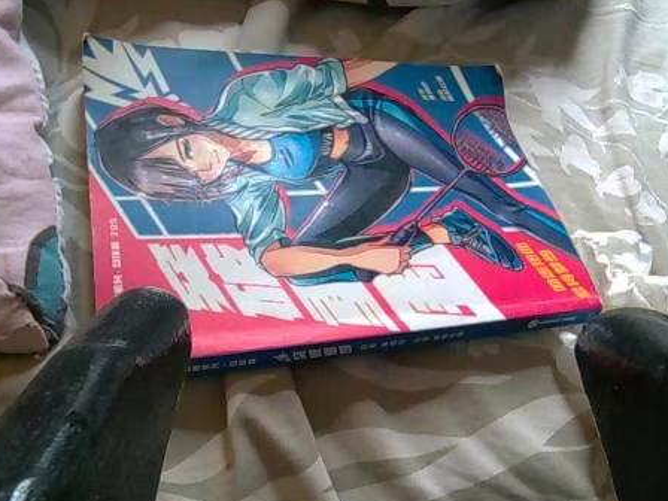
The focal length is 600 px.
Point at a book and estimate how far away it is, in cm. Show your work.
Position in the image: (330, 206)
Edge pixels: (91, 207), (540, 183)
Size in the image = √((540 - 91)² + (207 - 183)²) = 450 px
Real size ≈ 20.1 cm
Distance from the camera = focal length · real size / size in the image = 600 · 20.1 / 450 = 26.8 cm
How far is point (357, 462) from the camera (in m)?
0.222
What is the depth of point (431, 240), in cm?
25.3
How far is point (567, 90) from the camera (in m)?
0.351
